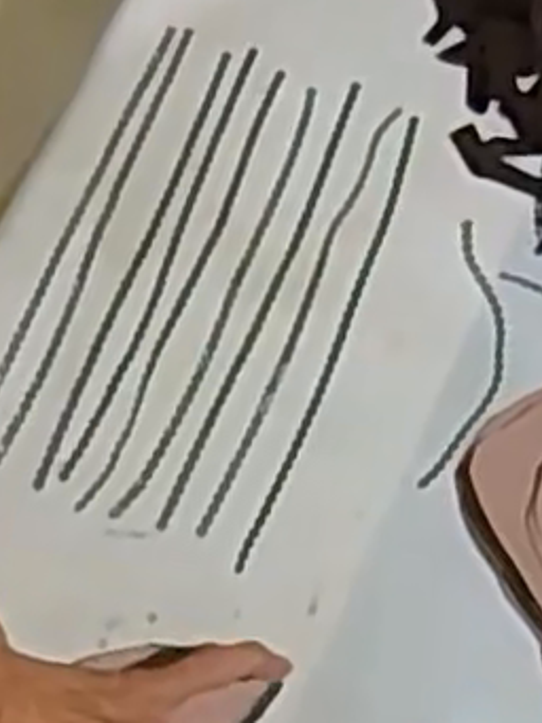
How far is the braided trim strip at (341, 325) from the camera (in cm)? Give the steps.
Endpoints: (418, 127), (242, 571)
Real size ≈ 22.4 cm
Apparent size = √((418 − 242)² + (571 − 127)²) = 478 px
Focal length ≈ 1440 px
Depth = focal length × real size / apparent size = 1440 × 22.4 / 478 = 67.5 cm
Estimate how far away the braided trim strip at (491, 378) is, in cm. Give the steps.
Endpoints: (471, 219), (426, 488)
Real size ≈ 12.8 cm
Apparent size = √((471 − 426)² + (488 − 219)²) = 273 px
Depth = focal length × real size / apparent size = 1440 × 12.8 / 273 = 67.5 cm
